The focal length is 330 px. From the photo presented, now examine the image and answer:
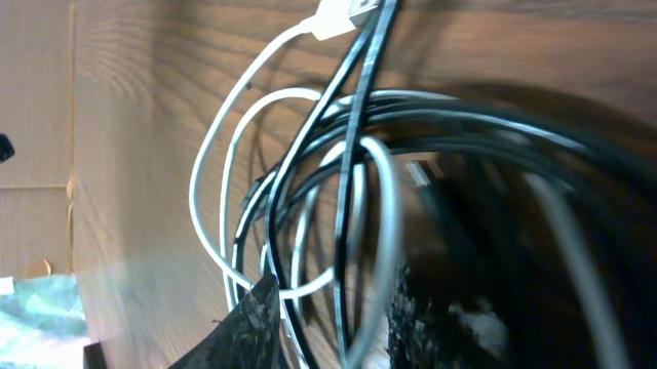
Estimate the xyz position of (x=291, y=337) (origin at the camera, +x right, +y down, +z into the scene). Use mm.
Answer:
(-14, 62, 133)

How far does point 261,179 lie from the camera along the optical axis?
0.475ft

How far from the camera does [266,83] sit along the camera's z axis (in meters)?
0.144

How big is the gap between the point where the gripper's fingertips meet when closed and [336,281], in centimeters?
1.3

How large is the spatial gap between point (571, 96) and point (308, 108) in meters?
0.081

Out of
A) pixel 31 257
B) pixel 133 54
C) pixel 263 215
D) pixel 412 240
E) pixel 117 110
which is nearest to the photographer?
pixel 412 240

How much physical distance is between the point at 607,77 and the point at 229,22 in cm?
15.9

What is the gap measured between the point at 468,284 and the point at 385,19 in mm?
75

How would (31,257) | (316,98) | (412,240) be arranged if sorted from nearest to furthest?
(412,240)
(316,98)
(31,257)

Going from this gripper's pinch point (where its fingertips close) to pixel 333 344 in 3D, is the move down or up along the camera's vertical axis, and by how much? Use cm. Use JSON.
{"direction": "down", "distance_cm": 2.2}

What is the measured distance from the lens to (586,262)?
0.064 meters

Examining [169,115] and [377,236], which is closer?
[377,236]

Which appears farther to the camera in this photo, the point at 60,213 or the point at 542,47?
the point at 60,213

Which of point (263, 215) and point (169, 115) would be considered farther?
point (169, 115)

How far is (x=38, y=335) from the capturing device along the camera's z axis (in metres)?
0.774

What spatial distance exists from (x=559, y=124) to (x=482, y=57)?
2.3 centimetres

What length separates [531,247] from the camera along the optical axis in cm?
7.1

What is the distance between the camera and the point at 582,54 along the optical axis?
63 mm

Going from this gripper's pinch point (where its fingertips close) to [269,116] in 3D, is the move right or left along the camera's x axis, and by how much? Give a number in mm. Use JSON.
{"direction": "left", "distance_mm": 24}

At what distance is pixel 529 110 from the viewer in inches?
2.76

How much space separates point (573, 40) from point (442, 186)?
0.040m

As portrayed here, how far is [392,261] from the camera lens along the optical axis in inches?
3.56

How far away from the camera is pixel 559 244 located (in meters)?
0.067

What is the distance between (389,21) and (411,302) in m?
0.076

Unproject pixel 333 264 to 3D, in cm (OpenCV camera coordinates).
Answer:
(0.2, 2.6, 10.7)

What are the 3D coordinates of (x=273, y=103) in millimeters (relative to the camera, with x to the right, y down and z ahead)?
(-22, -34, 140)

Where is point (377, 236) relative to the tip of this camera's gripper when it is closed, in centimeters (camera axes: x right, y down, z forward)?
(1.6, -1.9, 0.7)
